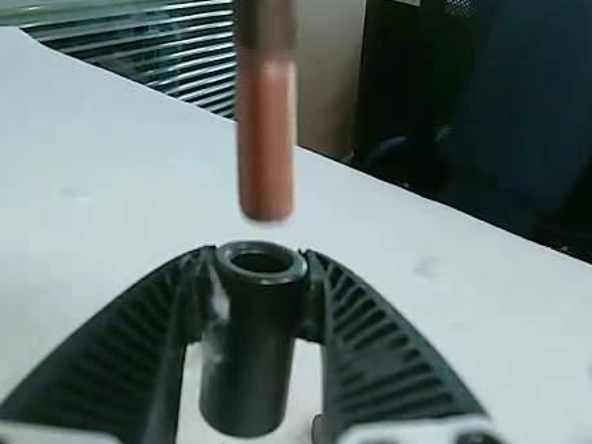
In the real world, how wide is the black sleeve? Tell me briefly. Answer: Around 0.019 meters across.
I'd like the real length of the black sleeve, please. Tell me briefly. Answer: It's 0.042 meters long.
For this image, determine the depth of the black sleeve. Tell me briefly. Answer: Close to 0.121 meters.
